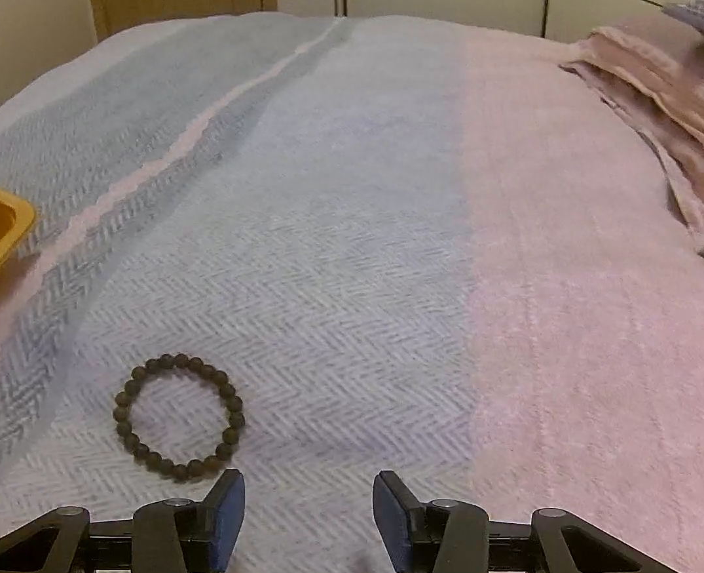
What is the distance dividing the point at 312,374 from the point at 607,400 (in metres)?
0.156

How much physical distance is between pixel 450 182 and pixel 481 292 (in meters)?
0.143

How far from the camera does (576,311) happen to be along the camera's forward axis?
10.94 inches

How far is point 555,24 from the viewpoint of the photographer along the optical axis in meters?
1.807

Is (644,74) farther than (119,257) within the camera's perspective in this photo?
Yes

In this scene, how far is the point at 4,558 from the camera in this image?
57 mm

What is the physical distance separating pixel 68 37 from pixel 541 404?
7.947 ft

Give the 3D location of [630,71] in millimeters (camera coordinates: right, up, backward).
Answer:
(440, 353, -630)

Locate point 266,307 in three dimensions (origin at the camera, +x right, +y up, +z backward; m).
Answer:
(-0.046, -0.011, -0.261)

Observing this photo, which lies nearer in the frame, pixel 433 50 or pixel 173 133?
pixel 173 133

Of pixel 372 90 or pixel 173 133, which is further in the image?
pixel 372 90

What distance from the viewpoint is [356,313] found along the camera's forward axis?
26.4 cm

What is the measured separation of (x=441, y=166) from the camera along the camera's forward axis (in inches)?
16.81

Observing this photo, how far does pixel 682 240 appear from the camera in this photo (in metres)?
0.370

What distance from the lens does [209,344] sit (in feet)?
0.793

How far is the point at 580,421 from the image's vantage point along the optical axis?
0.723 feet

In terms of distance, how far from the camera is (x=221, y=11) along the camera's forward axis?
1.924 m

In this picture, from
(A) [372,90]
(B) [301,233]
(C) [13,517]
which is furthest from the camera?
(A) [372,90]

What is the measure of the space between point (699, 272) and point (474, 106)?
349 millimetres

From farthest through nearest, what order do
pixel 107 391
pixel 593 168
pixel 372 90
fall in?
1. pixel 372 90
2. pixel 593 168
3. pixel 107 391

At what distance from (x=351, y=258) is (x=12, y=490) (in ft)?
0.739

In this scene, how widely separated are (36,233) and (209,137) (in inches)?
8.01

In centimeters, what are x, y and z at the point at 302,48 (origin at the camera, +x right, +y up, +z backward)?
(-7.6, 41.9, -78.5)
